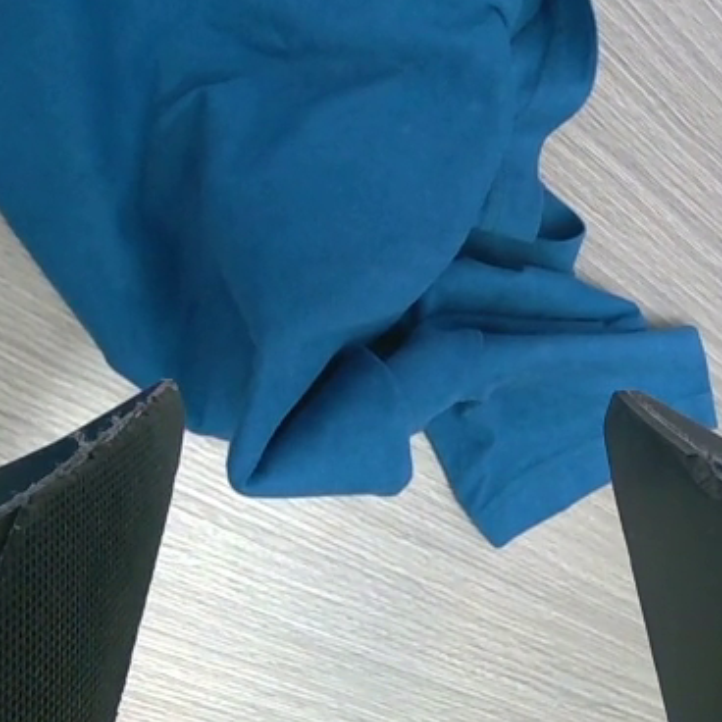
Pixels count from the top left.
The depth of the blue cloth near (252, 73) is 0.294 metres.
With the gripper as reference, the blue cloth near (252, 73) sits to the left.
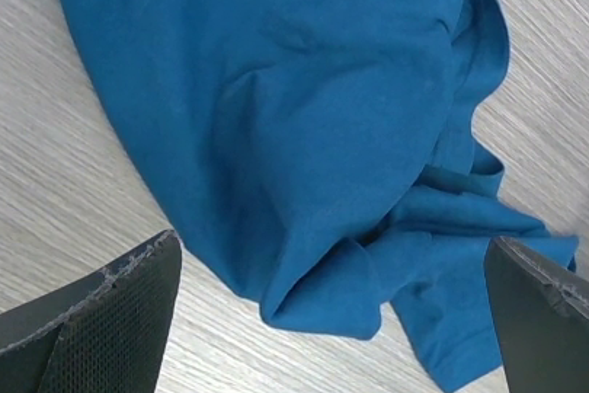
The depth of the blue cloth near (285, 24) is 0.344 metres.
With the gripper as reference, the blue cloth near (285, 24) sits to the left.
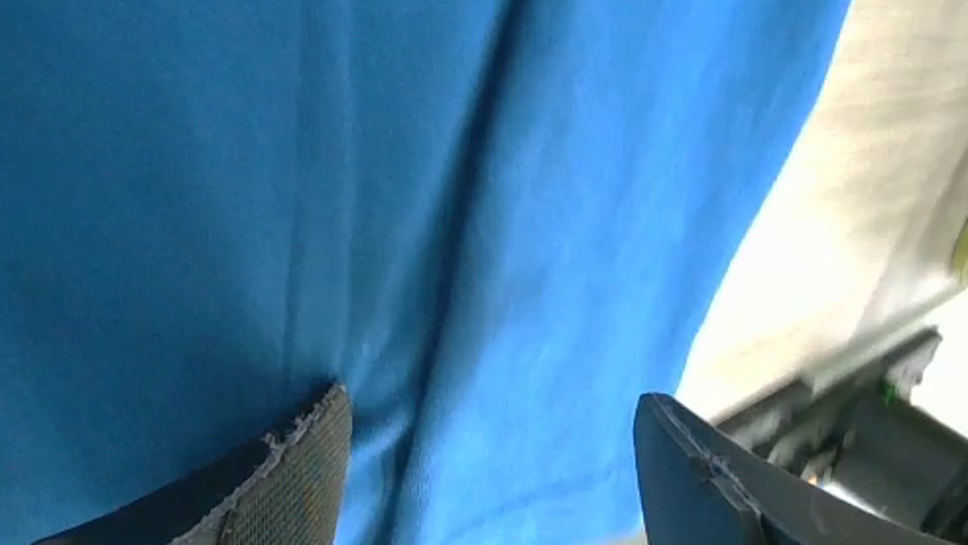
The depth of the blue cloth near (262, 115) is 0.103 metres.
With the gripper as reference, the blue cloth near (262, 115) sits to the left.
